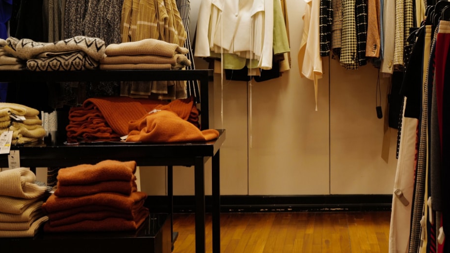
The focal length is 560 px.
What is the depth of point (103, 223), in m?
1.997
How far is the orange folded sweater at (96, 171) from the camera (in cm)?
199.9
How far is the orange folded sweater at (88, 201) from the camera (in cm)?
199.3
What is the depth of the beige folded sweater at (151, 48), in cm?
252.1
